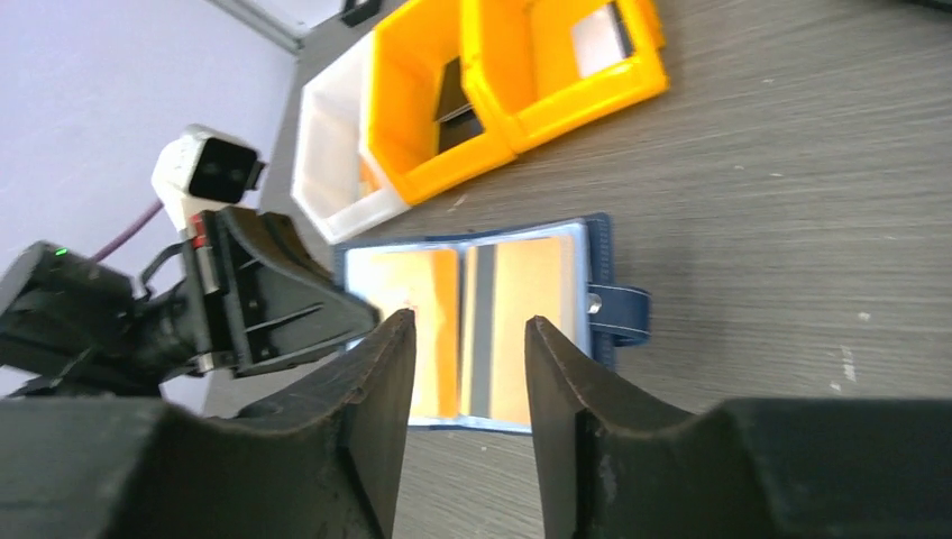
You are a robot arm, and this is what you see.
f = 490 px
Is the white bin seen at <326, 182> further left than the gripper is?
Yes.
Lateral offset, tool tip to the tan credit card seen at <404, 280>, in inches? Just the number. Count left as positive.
1.4
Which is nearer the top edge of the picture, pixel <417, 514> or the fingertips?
The fingertips.
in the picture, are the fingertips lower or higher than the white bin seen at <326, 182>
Lower.
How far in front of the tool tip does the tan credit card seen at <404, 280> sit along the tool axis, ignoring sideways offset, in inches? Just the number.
3.0
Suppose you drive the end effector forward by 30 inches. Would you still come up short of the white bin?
No.
